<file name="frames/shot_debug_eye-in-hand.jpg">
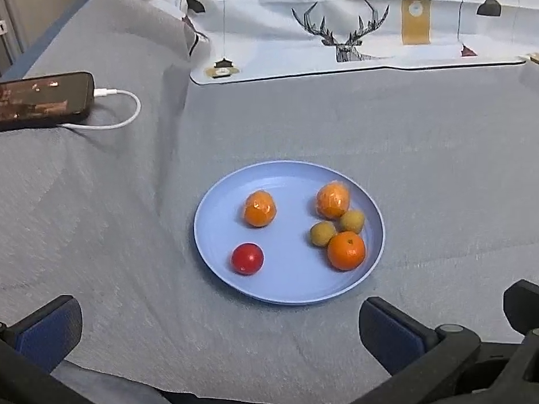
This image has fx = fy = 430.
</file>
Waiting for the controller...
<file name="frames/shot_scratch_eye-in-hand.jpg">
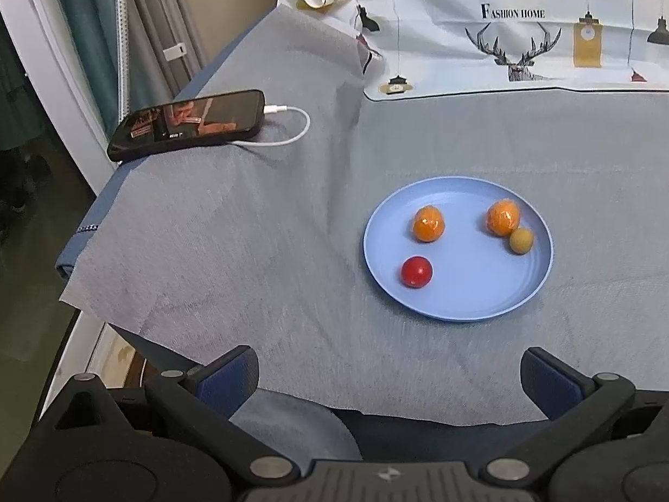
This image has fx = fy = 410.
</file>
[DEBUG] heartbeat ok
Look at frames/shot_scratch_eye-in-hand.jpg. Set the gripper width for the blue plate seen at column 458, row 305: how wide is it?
roughly 0.202 m
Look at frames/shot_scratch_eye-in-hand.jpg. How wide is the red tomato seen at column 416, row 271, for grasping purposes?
Around 0.033 m, I'd say.
